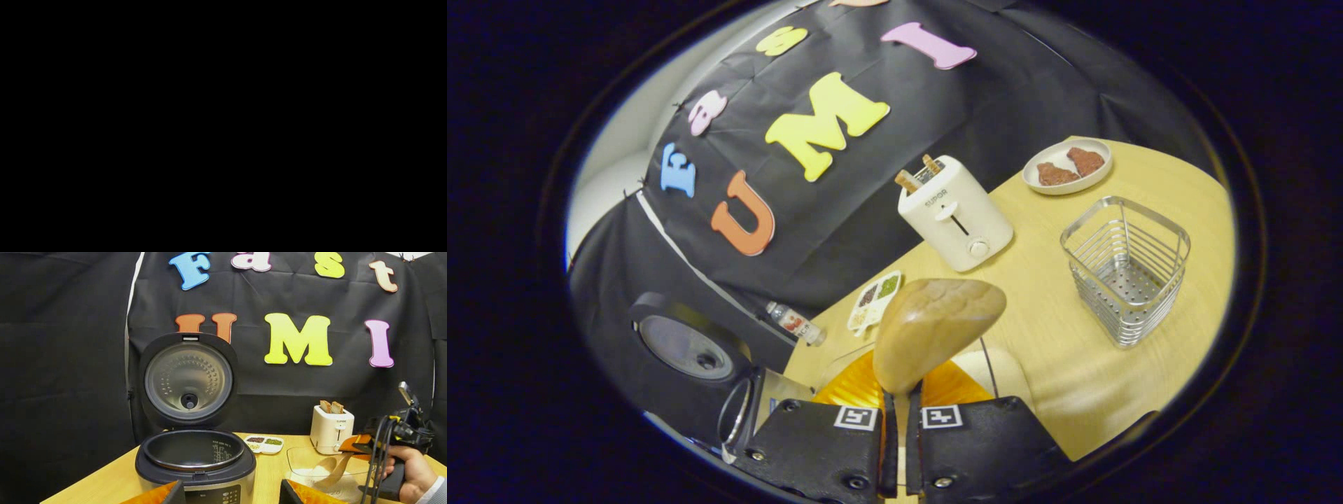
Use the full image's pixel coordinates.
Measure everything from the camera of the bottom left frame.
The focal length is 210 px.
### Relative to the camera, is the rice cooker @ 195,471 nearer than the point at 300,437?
yes

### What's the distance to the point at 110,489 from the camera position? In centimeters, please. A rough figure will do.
Depth: 36 cm.

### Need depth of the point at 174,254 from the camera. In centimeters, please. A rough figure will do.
It's 102 cm away.

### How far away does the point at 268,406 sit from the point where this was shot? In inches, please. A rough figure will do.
About 37 in.

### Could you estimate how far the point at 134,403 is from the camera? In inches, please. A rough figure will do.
It's about 41 in away.

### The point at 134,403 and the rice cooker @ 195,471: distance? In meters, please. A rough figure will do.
It's about 0.86 m.

